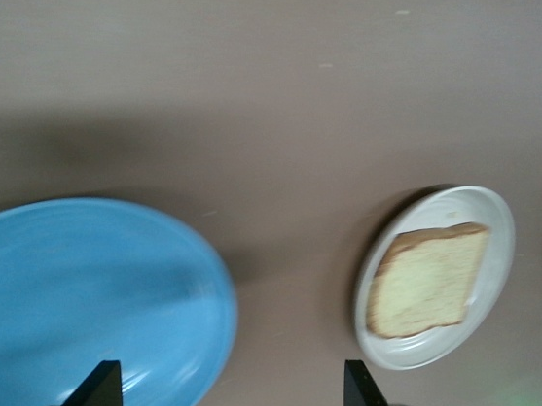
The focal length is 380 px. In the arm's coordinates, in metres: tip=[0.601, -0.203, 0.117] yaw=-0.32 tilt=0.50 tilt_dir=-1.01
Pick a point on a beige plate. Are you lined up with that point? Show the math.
Beige plate: at (492, 237)
Where the gripper would land: (176, 254)
Gap right in the picture ≈ 0.334 m
Gap up in the picture ≈ -0.052 m (measured parallel to the ground, though from here the point appears above the landing spot)
Picture right, in the arm's axes = (cos(yaw), sin(yaw)) = (cos(-0.32), sin(-0.32)) = (0.949, -0.315)
Picture up, in the arm's axes = (-sin(yaw), cos(yaw)) = (0.315, 0.949)
Move = gap right × picture right + gap up × picture up = 0.334 × (0.949, -0.315) + (-0.052) × (0.315, 0.949) = (0.301, -0.155) m
Target = tip + move = (0.601, -0.203) + (0.301, -0.155) = (0.902, -0.358) m
Length of the move = √(0.301² + (-0.155)²) = 0.339 m
Lined up (within 0.02 m)? 0.339 ≥ 0.02, so no
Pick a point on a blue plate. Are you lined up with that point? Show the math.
Blue plate: at (70, 299)
Where the gripper would land: (176, 254)
Gap right in the picture ≈ -0.073 m
Gap up in the picture ≈ -0.019 m
Picture right, in the arm's axes = (cos(yaw), sin(yaw)) = (cos(-0.32), sin(-0.32)) = (0.949, -0.315)
Picture up, in the arm's axes = (-sin(yaw), cos(yaw)) = (0.315, 0.949)
Move = gap right × picture right + gap up × picture up = -0.073 × (0.949, -0.315) + (-0.019) × (0.315, 0.949) = (-0.075, 0.005) m
Target = tip + move = (0.601, -0.203) + (-0.075, 0.005) = (0.526, -0.198) m
Length of the move = √((-0.075)² + 0.005²) = 0.075 m
Lined up (within 0.02 m)? 0.075 ≥ 0.02, so no
